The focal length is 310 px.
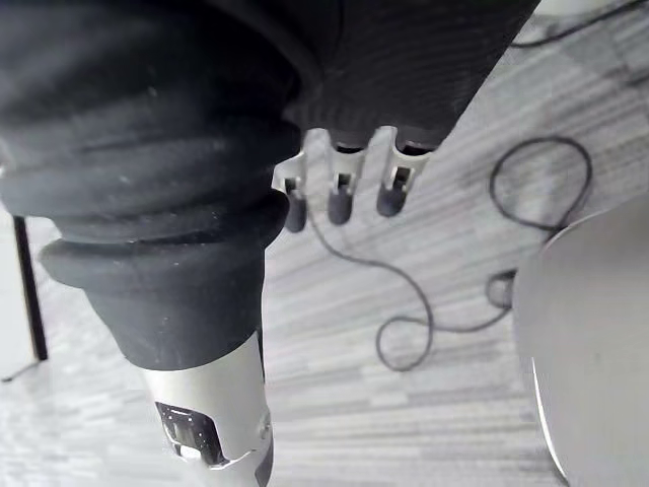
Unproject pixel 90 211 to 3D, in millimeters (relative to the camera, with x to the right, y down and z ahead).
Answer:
(-53, -11, 72)

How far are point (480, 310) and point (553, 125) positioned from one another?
31.9cm

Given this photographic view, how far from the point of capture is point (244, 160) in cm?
6.1

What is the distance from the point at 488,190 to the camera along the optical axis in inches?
20.79

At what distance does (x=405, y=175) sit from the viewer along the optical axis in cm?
16.8

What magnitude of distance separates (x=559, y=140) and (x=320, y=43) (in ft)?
1.843

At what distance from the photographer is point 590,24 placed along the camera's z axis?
44.6cm

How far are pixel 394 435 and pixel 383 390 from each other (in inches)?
3.68

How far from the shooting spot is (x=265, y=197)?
0.278 feet

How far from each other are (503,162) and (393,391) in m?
0.480

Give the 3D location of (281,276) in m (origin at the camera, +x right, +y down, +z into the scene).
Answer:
(-0.094, 0.052, 0.792)

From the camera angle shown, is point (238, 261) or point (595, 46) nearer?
point (238, 261)

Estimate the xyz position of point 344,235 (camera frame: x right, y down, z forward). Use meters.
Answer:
(0.060, -0.046, 0.690)

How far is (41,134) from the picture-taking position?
0.062 metres

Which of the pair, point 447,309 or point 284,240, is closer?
point 447,309

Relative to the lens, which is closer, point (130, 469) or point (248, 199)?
point (248, 199)

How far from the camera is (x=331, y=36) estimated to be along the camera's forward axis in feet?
0.241

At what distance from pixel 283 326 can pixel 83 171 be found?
0.758 metres

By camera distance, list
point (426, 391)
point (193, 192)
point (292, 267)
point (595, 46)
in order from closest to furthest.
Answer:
point (193, 192)
point (595, 46)
point (426, 391)
point (292, 267)

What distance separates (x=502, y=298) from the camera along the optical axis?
20.54 inches

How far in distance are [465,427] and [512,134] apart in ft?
1.713

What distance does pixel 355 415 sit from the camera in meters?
0.690

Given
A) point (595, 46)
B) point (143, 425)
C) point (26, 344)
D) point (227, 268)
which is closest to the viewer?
point (227, 268)
